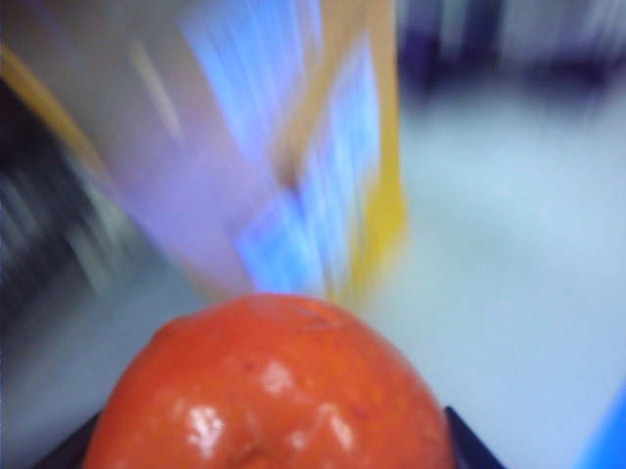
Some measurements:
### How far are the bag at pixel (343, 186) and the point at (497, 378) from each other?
Around 21.0 centimeters.

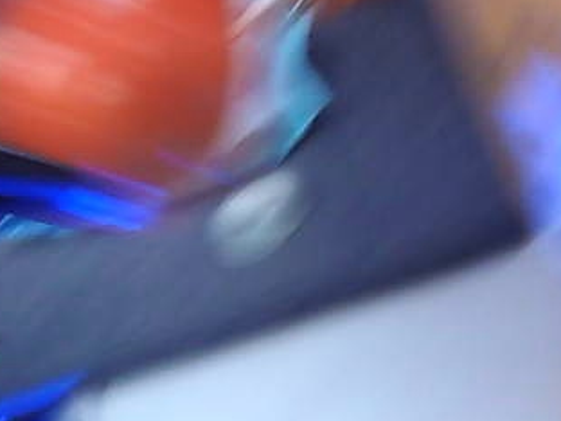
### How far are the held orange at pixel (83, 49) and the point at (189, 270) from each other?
Around 35.5 centimeters.

